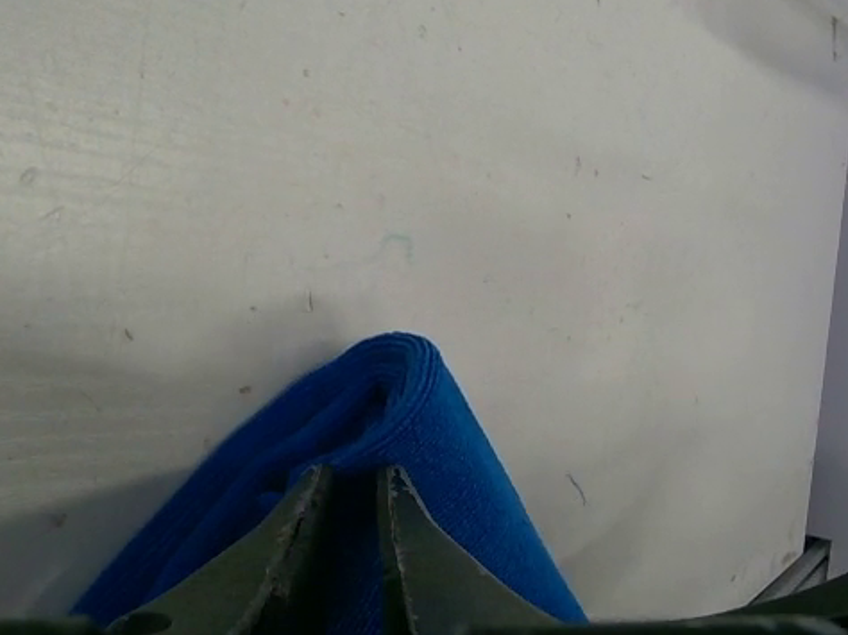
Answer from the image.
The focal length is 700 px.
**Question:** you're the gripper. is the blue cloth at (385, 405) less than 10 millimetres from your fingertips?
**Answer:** no

